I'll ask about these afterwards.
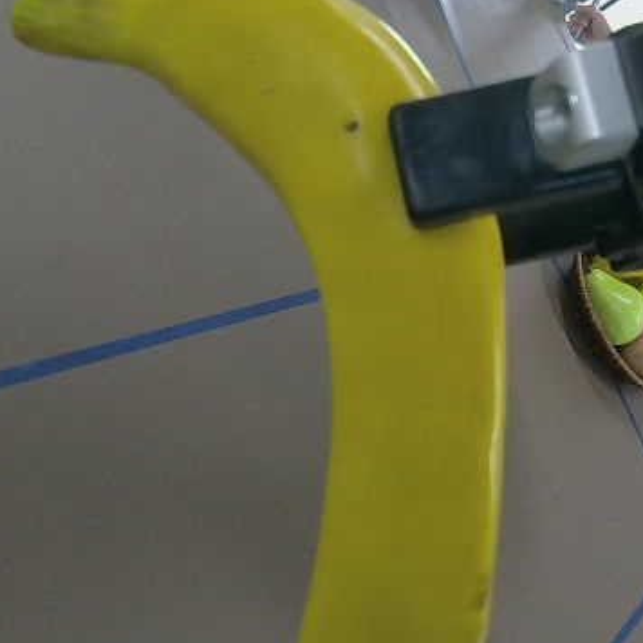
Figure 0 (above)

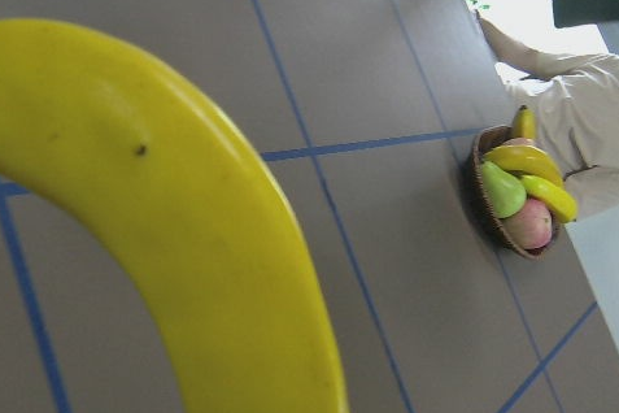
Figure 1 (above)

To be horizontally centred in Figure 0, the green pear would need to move left.
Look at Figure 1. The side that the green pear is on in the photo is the right.
